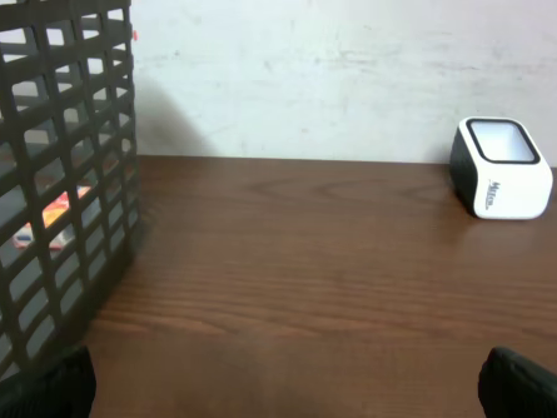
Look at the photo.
check: width of the scanner at [502, 169] < 0.054 meters?
Answer: no
